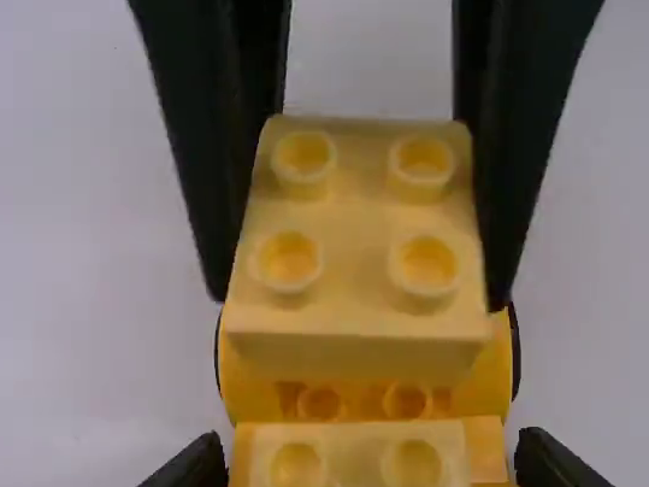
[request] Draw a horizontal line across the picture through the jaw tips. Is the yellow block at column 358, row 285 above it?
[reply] Yes.
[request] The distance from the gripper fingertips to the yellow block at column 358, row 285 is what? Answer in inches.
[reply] Distance is 1.9 inches.
